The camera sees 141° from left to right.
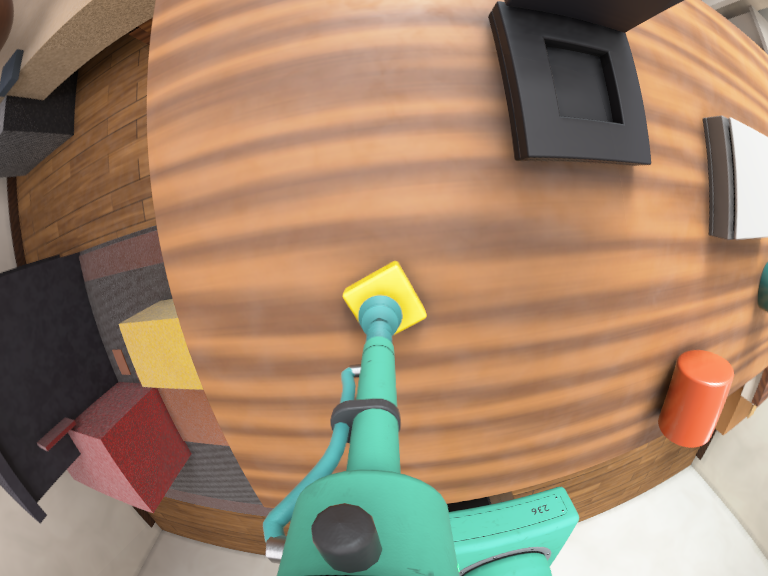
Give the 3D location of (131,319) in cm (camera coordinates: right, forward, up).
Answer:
(-87.4, 83.0, -10.9)

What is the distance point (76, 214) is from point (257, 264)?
1615mm

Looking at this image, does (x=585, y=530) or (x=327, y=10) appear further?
(x=585, y=530)

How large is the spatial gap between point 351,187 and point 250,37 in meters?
0.174

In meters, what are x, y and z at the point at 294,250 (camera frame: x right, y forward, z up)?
(-0.074, 0.248, 0.031)

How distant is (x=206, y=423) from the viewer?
120.6 centimetres

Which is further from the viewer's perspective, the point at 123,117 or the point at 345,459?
the point at 123,117

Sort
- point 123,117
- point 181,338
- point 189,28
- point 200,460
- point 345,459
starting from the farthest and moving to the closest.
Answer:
point 200,460 > point 123,117 > point 181,338 > point 345,459 > point 189,28

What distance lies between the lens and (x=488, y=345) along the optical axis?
10.70 inches

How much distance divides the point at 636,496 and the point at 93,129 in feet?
14.043

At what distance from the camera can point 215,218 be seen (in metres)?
0.240

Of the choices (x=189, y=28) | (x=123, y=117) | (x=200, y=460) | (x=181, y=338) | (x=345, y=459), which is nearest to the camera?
(x=189, y=28)

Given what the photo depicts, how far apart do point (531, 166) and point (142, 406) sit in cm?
157.9

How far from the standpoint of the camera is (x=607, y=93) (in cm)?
19.3

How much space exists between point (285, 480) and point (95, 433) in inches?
46.04

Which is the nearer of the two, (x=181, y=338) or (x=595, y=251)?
(x=595, y=251)

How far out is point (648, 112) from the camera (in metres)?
0.204

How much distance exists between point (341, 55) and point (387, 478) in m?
0.275

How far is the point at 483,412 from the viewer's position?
0.293m

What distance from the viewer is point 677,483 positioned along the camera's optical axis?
1.441 metres

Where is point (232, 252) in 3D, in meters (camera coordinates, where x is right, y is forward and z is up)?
(-0.132, 0.249, 0.031)

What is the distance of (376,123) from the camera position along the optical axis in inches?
8.68

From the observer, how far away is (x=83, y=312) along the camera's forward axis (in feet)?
3.299
